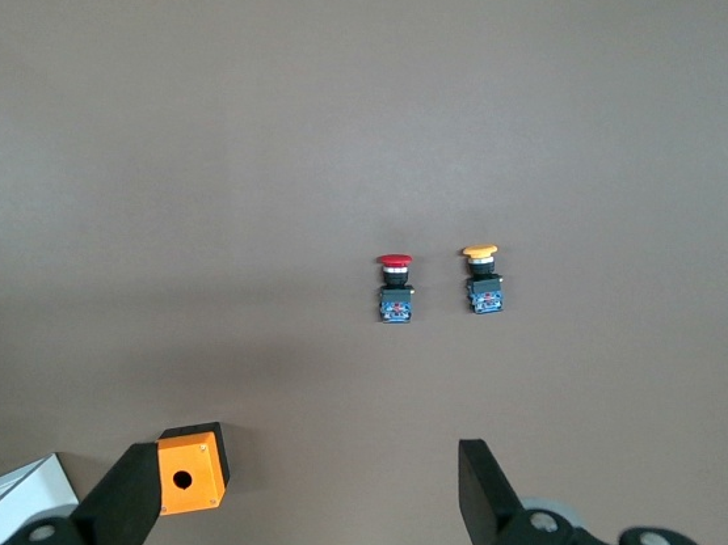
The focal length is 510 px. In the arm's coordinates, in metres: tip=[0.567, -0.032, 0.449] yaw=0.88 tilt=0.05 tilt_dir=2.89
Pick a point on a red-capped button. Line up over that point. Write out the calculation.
Red-capped button: pixel (390, 260)
Spot straight below the gripper: (338, 287)
Offset right in the image ≈ 0.061 m
Offset up in the image ≈ 0.034 m
Image right, in the arm's axes = (cos(yaw), sin(yaw)) = (cos(0.88), sin(0.88)) = (0.637, 0.771)
Image up, in the arm's axes = (-sin(yaw), cos(yaw)) = (-0.771, 0.637)
Move = offset right × image right + offset up × image up = 0.061 × (0.637, 0.771) + 0.034 × (-0.771, 0.637) = (0.013, 0.069) m
Goal = tip + move = (0.567, -0.032) + (0.013, 0.069) = (0.580, 0.037) m
Length of the move = √(0.013² + 0.069²) = 0.070 m
Lined up to begin with (within 0.02 m)? 0.070 ≥ 0.02, so no
